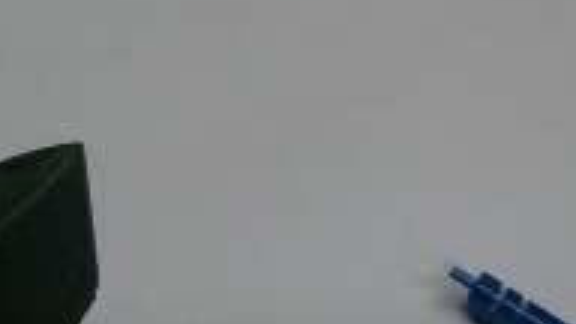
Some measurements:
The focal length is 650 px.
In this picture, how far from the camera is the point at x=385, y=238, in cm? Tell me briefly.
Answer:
Depth: 24.0cm.
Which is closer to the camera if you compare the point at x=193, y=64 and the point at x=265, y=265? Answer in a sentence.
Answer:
It's the point at x=265, y=265.
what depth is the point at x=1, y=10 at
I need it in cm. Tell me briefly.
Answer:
29.8cm or so.
